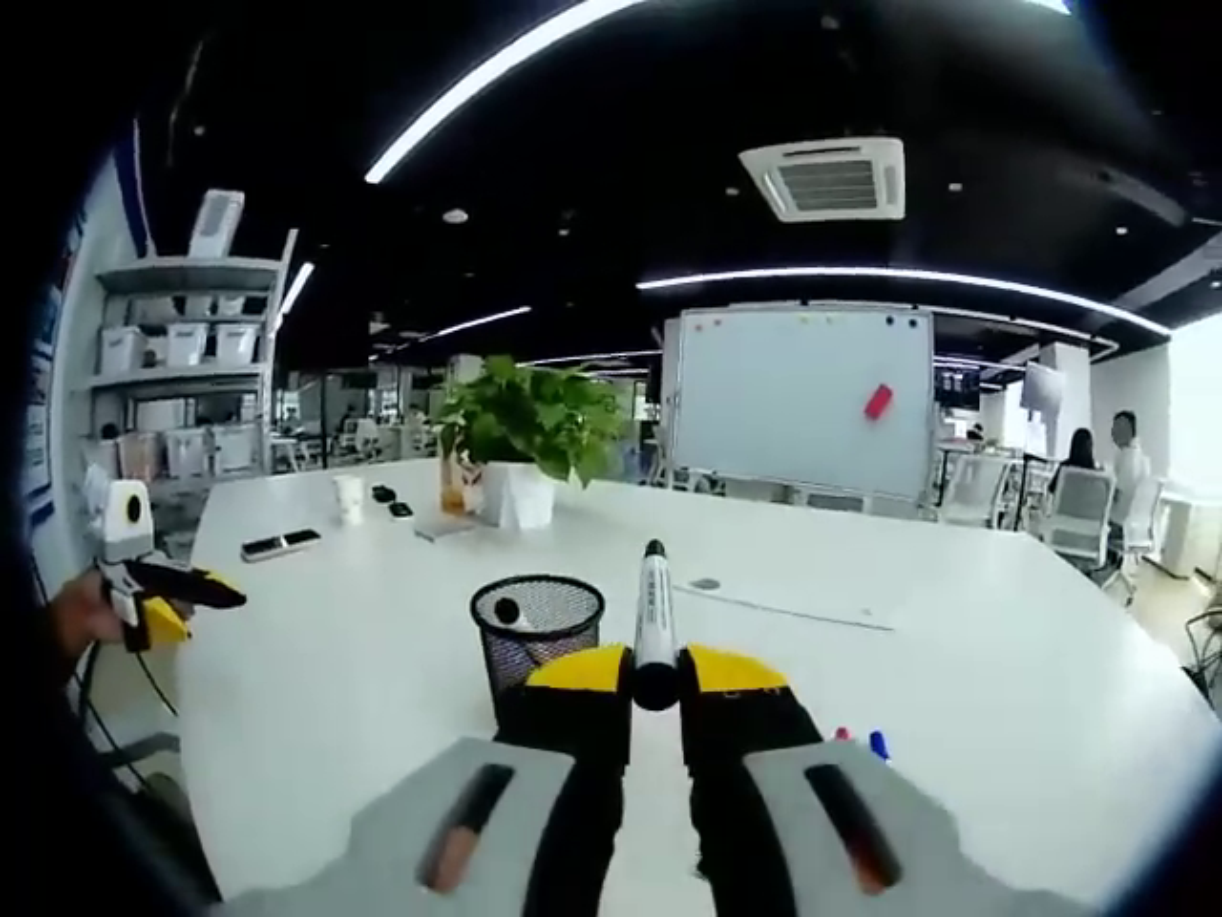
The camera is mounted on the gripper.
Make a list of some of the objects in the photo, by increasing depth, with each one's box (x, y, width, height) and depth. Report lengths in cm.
- black mesh pen holder: [472, 575, 133, 132]; 20.7 cm
- white paper cup: [332, 474, 33, 51]; 65.1 cm
- green potted plant: [439, 355, 187, 174]; 66.1 cm
- red whiteboard eraser: [865, 384, 29, 36]; 106.1 cm
- whiteboard: [670, 304, 266, 197]; 113.8 cm

